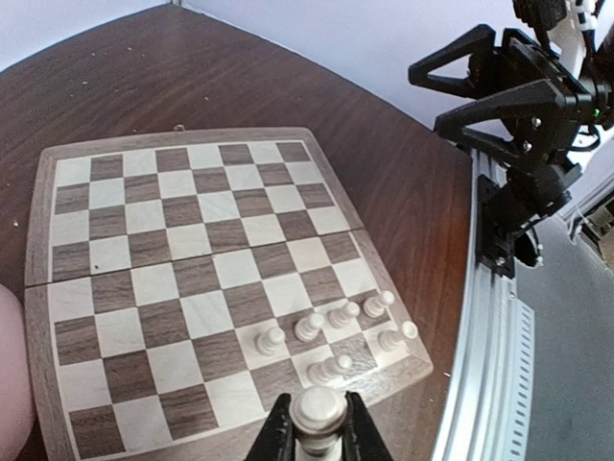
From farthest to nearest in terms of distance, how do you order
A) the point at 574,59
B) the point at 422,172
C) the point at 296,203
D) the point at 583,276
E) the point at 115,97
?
1. the point at 583,276
2. the point at 422,172
3. the point at 115,97
4. the point at 296,203
5. the point at 574,59

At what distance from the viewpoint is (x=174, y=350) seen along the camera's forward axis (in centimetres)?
18.4

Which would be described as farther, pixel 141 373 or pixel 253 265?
pixel 253 265

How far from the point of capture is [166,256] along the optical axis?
0.22 meters

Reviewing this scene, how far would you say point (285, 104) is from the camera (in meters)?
0.41

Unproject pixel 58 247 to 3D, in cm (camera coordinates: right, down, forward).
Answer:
(-18.9, 0.5, 18.6)

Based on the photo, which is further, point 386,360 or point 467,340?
point 467,340

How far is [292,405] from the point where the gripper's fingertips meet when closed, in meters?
0.02

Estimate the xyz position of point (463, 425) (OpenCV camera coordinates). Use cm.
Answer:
(13.7, 17.3, 24.5)

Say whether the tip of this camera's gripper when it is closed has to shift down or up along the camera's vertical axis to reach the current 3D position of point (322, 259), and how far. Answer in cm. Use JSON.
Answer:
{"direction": "up", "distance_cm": 3.7}

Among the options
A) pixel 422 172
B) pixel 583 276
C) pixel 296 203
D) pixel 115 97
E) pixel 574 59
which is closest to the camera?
pixel 574 59

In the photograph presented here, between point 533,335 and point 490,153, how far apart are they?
28.6 centimetres

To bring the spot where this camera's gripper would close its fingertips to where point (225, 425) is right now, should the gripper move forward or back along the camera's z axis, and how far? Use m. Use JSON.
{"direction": "forward", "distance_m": 0.078}

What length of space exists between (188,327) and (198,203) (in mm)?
103

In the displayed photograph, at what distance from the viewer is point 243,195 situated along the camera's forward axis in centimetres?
27.1

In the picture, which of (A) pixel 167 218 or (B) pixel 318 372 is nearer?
(B) pixel 318 372

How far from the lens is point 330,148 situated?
392mm

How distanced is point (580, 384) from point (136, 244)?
563 millimetres

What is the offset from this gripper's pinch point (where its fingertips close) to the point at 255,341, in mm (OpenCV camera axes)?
(-42, 15, 115)

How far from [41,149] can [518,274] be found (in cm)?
60.9

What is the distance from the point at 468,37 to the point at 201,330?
0.941 feet

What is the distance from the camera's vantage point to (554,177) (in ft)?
1.02

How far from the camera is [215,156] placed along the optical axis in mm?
286

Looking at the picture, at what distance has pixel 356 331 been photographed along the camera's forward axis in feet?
0.78

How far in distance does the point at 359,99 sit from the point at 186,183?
35.2 cm

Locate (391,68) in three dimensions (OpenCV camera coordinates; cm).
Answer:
(14.3, -32.2, 54.1)

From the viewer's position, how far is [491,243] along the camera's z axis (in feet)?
1.28
